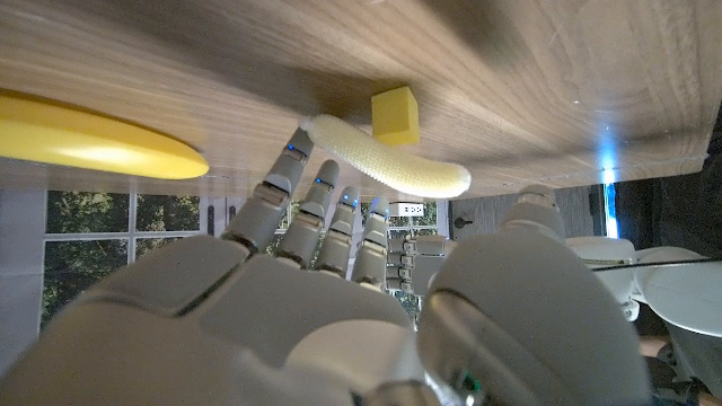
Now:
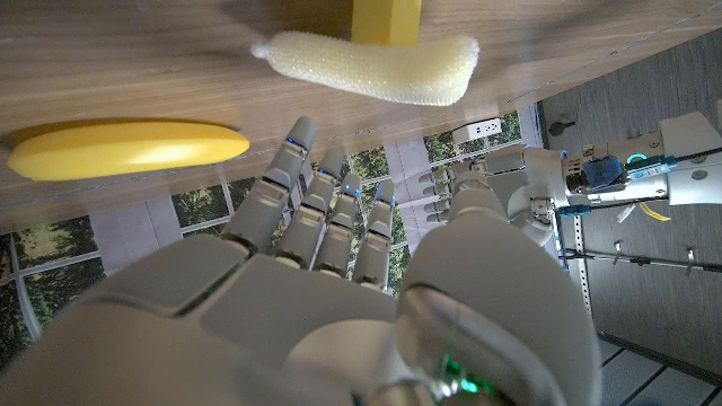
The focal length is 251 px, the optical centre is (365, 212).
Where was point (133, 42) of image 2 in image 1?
[167, 64]
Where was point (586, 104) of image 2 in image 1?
[480, 210]
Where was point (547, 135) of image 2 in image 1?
[452, 226]
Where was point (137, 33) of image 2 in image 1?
[177, 60]
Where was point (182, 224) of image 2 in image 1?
[50, 229]
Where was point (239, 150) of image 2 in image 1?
[200, 172]
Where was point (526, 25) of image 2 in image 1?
[461, 153]
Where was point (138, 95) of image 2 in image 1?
[125, 96]
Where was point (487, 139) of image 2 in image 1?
[412, 218]
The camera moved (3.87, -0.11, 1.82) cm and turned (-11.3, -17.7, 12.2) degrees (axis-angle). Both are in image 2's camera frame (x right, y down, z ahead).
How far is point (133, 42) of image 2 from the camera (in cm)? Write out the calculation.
Same point in image 1: (167, 64)
Lens distortion: small, but non-square pixels can throw off triangulation
Depth ≈ 12.3 cm
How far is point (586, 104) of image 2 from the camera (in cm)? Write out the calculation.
Same point in image 1: (480, 210)
Lens distortion: small, but non-square pixels can throw off triangulation
Depth ≈ 156.4 cm
